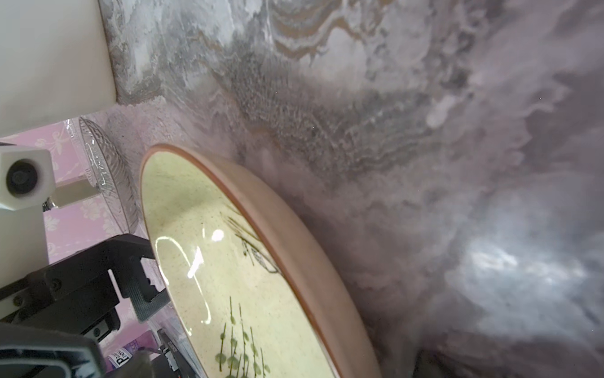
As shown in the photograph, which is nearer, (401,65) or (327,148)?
(401,65)

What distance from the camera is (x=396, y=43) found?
7.2 cm

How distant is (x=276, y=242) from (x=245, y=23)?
0.248ft

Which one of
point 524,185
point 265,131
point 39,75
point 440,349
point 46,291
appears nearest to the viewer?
point 524,185

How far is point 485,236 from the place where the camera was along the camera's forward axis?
0.07m

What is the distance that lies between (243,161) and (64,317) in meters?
0.16

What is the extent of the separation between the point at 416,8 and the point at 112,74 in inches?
10.62

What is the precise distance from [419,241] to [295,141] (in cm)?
5.1

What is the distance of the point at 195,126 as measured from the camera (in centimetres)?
16.8

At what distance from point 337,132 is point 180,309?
17.4 cm

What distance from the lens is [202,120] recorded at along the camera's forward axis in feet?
0.52

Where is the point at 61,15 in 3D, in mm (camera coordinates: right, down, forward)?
(-170, -114, 205)

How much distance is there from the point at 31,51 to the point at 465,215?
0.911 feet

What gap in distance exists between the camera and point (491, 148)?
0.214 ft

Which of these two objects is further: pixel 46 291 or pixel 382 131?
pixel 46 291

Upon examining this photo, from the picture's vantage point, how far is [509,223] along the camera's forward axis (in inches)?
2.64

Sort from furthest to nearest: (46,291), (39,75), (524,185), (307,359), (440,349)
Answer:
(39,75) → (46,291) → (307,359) → (440,349) → (524,185)

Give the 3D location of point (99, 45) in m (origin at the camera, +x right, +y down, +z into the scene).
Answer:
(-0.161, -0.107, 0.231)

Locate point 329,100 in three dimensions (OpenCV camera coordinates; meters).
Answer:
(0.008, -0.024, 0.092)

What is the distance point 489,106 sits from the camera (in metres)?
0.06

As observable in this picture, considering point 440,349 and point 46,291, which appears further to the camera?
point 46,291

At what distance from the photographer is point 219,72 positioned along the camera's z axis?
0.13 m

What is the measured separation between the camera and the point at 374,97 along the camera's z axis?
0.264ft
